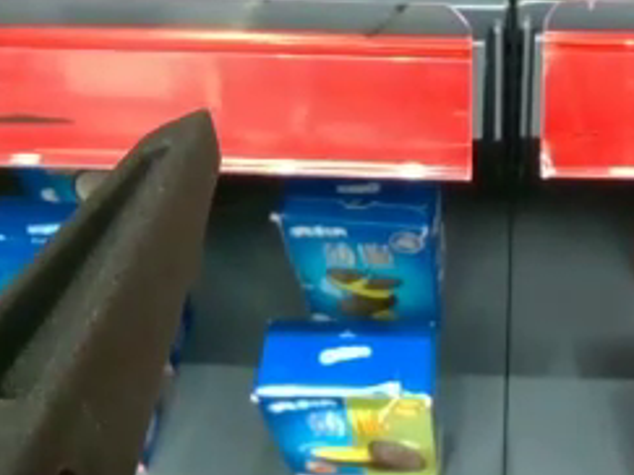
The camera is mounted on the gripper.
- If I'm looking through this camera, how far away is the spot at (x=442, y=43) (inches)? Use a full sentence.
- From where the picture was taken, the spot at (x=442, y=43) is about 8.7 inches away.
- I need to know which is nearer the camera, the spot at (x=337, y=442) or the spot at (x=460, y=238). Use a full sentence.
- Checking the spot at (x=337, y=442) against the spot at (x=460, y=238), the one with less depth is the spot at (x=337, y=442).
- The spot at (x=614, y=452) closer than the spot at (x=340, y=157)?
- no
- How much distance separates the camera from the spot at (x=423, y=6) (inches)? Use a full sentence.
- Relative to the camera, the spot at (x=423, y=6) sits at a depth of 8.8 inches.
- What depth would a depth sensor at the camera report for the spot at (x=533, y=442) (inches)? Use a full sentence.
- The distance between the lens and the spot at (x=533, y=442) is 22.1 inches.
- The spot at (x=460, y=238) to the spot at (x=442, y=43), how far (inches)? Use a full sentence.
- The actual distance between the spot at (x=460, y=238) and the spot at (x=442, y=43) is close to 17.4 inches.
